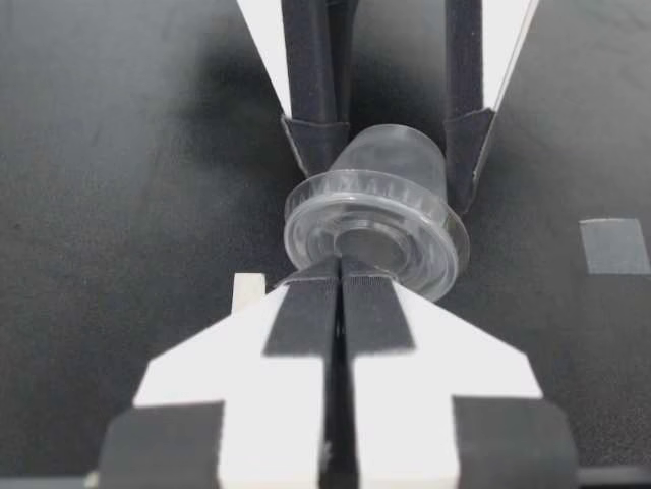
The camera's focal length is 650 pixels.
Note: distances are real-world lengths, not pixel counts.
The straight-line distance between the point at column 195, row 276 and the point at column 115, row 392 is 3.7 centimetres.
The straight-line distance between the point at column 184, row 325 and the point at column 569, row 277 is 10.8 centimetres.
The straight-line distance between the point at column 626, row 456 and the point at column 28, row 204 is 17.7 centimetres.
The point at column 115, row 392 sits 16.5 centimetres from the camera.
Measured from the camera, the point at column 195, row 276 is 18.0 centimetres away.
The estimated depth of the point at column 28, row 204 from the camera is 18.7 centimetres.
